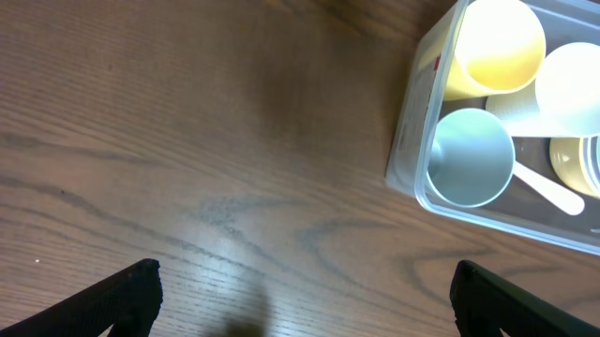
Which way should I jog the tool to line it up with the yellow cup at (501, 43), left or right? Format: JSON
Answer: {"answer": "right"}
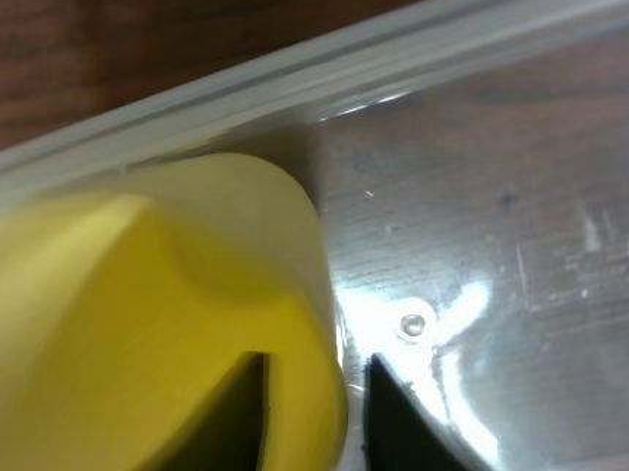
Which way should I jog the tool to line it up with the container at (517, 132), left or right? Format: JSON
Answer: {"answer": "right"}
